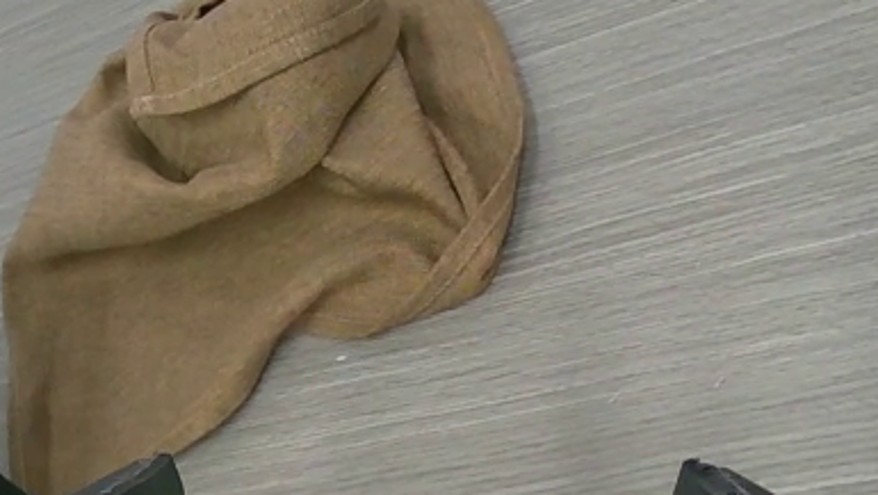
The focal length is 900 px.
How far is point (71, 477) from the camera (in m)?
0.44
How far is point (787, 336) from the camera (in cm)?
32.6
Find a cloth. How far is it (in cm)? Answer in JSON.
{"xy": [290, 160], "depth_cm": 37.0}
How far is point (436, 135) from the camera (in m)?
0.39
